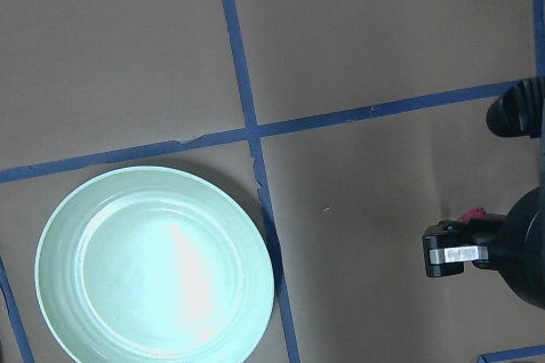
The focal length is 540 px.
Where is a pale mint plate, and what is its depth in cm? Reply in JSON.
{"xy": [153, 267], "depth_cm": 45.9}
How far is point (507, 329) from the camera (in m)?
0.486
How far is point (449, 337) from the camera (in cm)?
48.7
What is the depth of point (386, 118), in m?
0.435
